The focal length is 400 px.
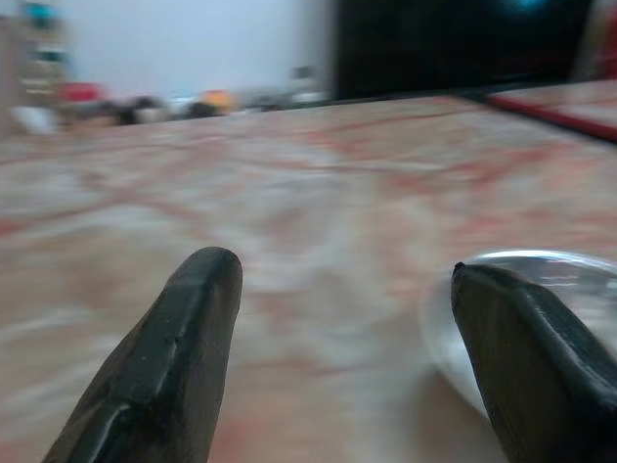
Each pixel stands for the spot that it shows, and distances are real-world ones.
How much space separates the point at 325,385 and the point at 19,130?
40.44 inches

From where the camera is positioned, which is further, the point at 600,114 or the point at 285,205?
the point at 600,114

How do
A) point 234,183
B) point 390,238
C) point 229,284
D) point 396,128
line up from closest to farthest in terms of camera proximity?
1. point 229,284
2. point 390,238
3. point 234,183
4. point 396,128

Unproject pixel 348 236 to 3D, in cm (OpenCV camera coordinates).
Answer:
(3.7, 0.5, 37.5)

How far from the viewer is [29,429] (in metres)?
0.21

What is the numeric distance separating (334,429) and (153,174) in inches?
16.73

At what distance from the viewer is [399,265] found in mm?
333

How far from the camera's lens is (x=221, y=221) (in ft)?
1.33

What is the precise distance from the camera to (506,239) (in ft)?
1.21

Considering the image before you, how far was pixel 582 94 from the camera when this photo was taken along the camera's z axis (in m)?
0.91

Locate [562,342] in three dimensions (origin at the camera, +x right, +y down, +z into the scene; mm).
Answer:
(41, 18, 63)

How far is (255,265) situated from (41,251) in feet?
0.67

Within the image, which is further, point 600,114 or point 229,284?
point 600,114

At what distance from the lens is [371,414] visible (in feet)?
0.70

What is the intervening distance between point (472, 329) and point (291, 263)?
25.3cm

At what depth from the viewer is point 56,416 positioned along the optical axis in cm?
21.7

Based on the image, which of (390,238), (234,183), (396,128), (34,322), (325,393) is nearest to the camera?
(325,393)

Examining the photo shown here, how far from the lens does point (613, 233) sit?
37.5cm

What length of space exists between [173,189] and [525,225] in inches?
15.44

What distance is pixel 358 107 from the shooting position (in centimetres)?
86.2

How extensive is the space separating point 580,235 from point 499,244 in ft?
0.28

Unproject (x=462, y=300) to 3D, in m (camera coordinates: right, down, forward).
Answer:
(0.038, 0.017, 0.096)
